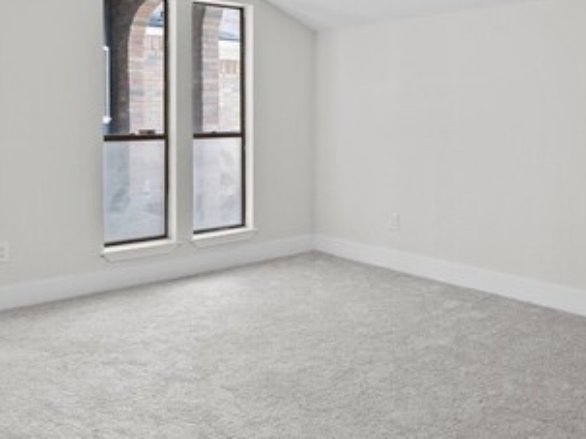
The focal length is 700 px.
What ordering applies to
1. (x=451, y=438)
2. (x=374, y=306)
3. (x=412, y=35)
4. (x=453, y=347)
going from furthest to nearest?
(x=412, y=35), (x=374, y=306), (x=453, y=347), (x=451, y=438)

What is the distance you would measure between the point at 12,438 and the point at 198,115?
3.41m

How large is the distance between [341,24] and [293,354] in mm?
3107

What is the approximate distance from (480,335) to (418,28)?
238 cm

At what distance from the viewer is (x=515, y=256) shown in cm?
479

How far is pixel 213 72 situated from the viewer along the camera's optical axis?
5521mm

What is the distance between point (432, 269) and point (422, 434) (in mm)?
2619

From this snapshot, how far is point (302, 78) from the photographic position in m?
5.87

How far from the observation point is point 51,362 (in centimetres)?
325

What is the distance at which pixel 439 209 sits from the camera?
17.1 feet

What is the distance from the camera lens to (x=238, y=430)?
267 cm

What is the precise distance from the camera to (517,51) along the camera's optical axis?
468 cm

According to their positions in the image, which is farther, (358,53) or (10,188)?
(358,53)

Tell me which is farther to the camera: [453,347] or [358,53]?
[358,53]

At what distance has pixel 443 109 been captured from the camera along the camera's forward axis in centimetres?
512

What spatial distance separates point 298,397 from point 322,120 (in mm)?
3358

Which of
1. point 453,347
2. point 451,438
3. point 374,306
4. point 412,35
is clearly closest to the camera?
point 451,438

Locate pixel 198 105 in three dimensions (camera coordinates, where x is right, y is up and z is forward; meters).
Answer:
(-0.75, 0.90, 5.47)

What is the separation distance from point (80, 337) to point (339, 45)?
3.32 m

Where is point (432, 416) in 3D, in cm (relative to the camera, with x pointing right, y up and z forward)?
(54, -78, 289)

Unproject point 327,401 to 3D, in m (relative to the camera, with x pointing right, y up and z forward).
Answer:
(0.14, -0.76, 2.99)

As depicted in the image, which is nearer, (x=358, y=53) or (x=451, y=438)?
(x=451, y=438)

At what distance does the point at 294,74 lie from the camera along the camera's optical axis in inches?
228
